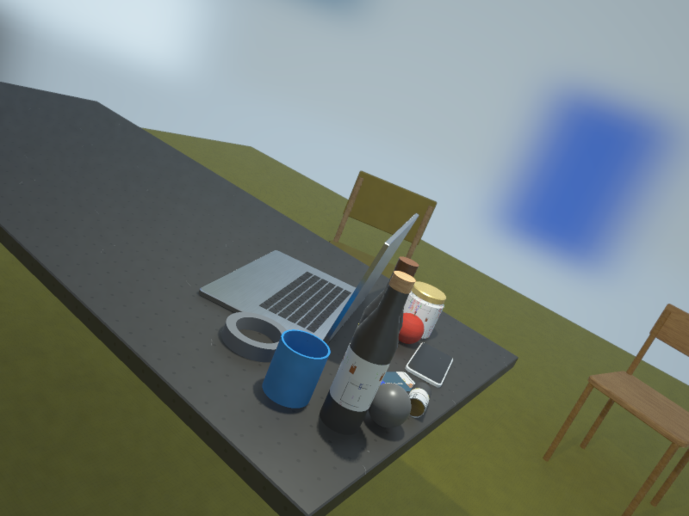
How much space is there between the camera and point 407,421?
820mm

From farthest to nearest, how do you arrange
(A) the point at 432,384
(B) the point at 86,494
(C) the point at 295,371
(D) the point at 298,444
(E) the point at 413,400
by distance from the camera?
(B) the point at 86,494 → (A) the point at 432,384 → (E) the point at 413,400 → (C) the point at 295,371 → (D) the point at 298,444

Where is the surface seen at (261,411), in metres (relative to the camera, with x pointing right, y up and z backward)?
(-0.109, -0.202, -0.708)

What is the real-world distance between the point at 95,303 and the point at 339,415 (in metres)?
0.40

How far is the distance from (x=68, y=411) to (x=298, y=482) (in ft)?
4.43

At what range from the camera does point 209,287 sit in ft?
3.13

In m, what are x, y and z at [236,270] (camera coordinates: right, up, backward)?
(-0.214, -0.025, -1.069)

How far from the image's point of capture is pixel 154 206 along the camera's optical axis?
126.0 centimetres

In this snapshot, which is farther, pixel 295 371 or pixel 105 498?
pixel 105 498

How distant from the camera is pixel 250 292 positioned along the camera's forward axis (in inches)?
39.31

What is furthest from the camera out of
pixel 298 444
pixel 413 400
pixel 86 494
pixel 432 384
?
pixel 86 494

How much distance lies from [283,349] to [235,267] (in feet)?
1.39

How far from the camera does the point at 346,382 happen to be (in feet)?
2.33

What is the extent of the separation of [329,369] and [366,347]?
20.2 cm

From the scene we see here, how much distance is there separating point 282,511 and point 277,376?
0.18 metres

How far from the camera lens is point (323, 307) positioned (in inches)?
41.78

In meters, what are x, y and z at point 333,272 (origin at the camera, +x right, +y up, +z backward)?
(-0.026, -0.035, -1.313)

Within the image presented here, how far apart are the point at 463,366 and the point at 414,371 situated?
167mm

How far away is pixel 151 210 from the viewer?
4.038ft

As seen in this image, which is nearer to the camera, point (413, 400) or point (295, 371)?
point (295, 371)

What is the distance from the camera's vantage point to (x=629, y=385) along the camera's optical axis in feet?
8.09

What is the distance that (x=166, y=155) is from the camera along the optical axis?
173.5 centimetres
